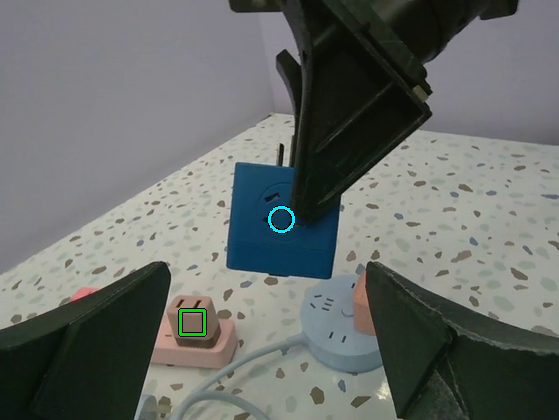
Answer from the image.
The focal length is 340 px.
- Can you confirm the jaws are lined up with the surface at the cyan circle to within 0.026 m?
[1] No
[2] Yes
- 2
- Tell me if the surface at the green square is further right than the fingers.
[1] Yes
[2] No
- 2
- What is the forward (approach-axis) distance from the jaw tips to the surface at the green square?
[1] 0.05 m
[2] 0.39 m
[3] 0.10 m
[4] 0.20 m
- 1
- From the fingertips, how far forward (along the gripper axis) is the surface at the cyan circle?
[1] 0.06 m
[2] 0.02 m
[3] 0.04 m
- 3
